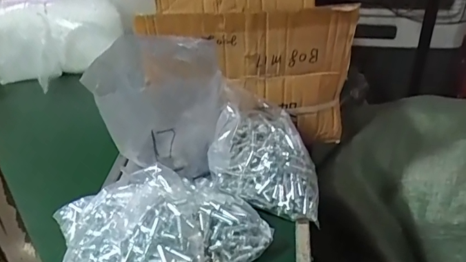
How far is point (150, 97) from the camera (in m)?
0.58
